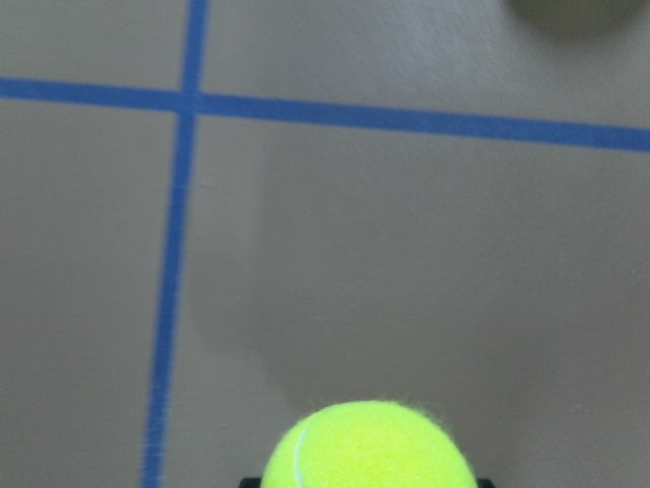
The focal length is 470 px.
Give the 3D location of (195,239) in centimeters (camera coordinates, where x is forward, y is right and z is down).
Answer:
(23.3, -6.5, -0.1)

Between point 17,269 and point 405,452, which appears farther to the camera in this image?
point 17,269

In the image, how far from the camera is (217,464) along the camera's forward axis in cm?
23.0

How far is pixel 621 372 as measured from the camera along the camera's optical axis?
0.210 meters

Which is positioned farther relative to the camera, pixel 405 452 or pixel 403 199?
pixel 403 199

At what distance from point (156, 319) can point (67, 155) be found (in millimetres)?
97

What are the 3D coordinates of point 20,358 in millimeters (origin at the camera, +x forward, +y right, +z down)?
(243, -158, 60)

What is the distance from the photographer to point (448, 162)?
0.722 ft

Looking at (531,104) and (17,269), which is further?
(17,269)

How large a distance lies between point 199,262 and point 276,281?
0.131ft

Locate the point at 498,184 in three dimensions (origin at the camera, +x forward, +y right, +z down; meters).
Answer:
(0.217, 0.080, -0.027)

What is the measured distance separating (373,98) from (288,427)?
0.537 ft

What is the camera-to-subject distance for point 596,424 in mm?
211

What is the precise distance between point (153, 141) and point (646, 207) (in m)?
0.235

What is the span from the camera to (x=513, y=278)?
8.50 inches

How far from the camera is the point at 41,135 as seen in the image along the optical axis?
0.243 meters

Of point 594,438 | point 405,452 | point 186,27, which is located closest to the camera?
point 405,452

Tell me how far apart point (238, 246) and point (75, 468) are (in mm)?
142

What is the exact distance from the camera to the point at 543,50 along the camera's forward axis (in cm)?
21.6

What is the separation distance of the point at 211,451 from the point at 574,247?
0.649ft

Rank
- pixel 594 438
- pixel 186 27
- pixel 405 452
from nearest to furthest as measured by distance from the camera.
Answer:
pixel 405 452, pixel 594 438, pixel 186 27

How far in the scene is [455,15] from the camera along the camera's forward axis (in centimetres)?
22.1

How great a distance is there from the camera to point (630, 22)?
21.2 cm
